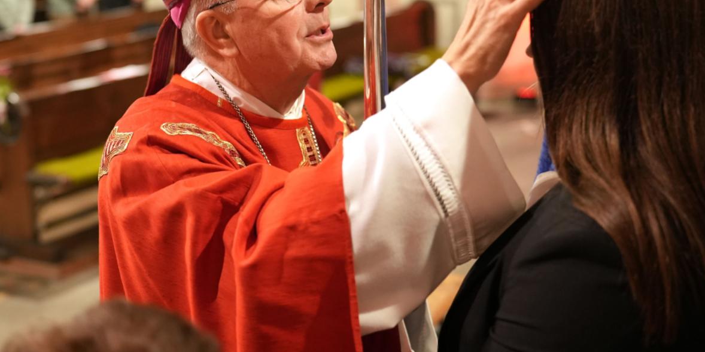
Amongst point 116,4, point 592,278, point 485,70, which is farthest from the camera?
point 116,4

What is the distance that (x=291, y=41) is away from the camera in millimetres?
1717

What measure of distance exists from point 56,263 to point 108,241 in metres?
3.81

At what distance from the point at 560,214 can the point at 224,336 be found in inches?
22.4

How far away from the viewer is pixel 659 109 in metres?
1.11

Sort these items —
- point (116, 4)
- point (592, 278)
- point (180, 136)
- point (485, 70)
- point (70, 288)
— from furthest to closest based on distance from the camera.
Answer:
point (116, 4)
point (70, 288)
point (180, 136)
point (485, 70)
point (592, 278)

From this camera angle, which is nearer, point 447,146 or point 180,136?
point 447,146

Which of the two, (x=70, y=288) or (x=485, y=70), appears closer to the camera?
(x=485, y=70)

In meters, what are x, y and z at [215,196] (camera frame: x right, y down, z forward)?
(-0.19, 0.03, 1.40)

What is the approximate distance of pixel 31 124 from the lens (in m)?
5.22

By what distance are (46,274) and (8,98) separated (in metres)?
0.91

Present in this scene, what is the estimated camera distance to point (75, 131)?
550 centimetres

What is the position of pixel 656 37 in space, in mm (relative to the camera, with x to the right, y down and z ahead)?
(321, -146, 1105)

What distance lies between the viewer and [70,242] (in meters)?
5.39

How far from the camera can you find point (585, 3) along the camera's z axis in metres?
1.12

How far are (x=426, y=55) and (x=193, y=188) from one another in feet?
22.4

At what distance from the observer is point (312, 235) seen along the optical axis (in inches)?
50.9

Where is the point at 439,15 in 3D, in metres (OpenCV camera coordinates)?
(0.75, -1.39, 9.00)

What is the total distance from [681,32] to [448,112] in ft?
0.96

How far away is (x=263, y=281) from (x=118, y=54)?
5545 millimetres

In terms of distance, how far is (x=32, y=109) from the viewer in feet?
17.0

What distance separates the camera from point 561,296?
108cm

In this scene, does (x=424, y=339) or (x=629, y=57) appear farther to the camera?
(x=424, y=339)
